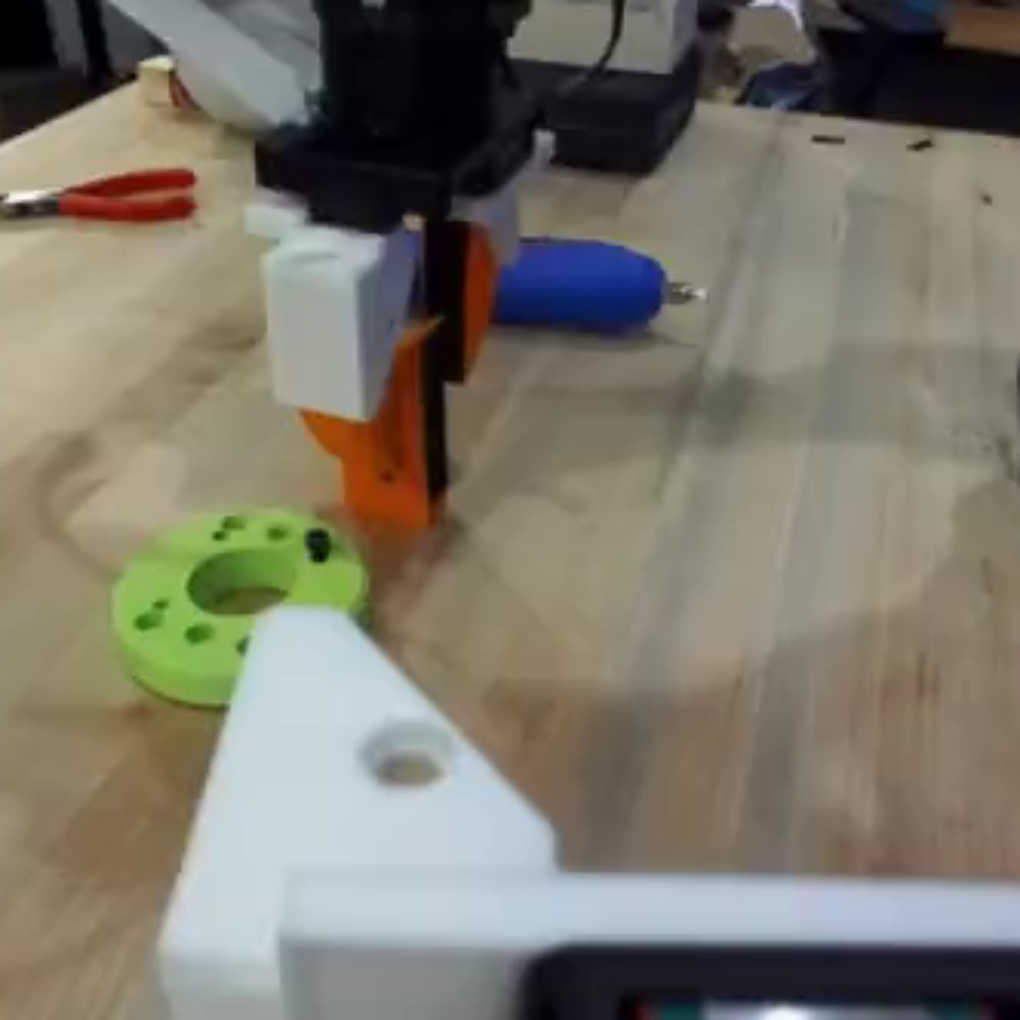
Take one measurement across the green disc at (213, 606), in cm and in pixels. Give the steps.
Physical size ≈ 8.6 cm
Endpoints: (123, 663), (334, 532)
Size in the image = √((334 − 123)² + (663 − 532)²) = 248 px
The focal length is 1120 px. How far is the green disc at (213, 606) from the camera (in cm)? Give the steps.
Distance from the camera = focal length × physical size / size in the image = 1120 × 8.6 / 248 = 38.8 cm
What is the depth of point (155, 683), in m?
0.369
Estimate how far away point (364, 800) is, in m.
0.127
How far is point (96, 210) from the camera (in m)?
0.705
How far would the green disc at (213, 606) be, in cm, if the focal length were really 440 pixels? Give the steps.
Distance from the camera = focal length × physical size / size in the image = 440 × 8.6 / 248 = 15.3 cm
